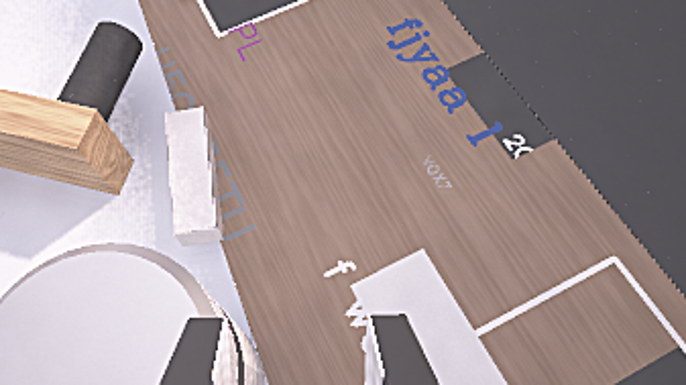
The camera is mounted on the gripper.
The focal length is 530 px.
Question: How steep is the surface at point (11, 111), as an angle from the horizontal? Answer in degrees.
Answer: 0°

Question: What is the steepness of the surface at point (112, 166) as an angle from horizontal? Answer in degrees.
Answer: 90°

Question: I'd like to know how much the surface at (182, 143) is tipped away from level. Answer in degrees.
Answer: 0°

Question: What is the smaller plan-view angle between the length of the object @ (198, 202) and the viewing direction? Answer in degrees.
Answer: 14°

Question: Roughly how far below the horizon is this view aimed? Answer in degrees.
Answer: 66°

